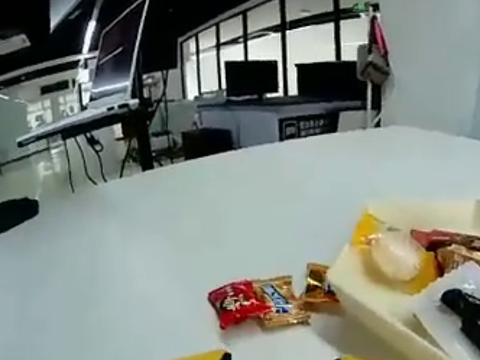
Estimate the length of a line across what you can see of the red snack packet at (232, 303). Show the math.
Real size ≈ 2.7 cm
Opposite edges: (215, 310), (257, 295)
Apparent size = √((257 - 215)² + (310 - 295)²) = 45 px
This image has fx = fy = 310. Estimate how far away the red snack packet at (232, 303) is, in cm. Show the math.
Distance = focal length · real size / apparent size = 310 · 2.7 / 45 = 18.6 cm
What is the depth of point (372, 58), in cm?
213.1
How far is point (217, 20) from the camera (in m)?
4.509
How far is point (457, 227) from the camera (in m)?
0.240
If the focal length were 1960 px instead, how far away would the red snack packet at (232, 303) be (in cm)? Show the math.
Distance = focal length · real size / apparent size = 1960 · 2.7 / 45 = 117.6 cm
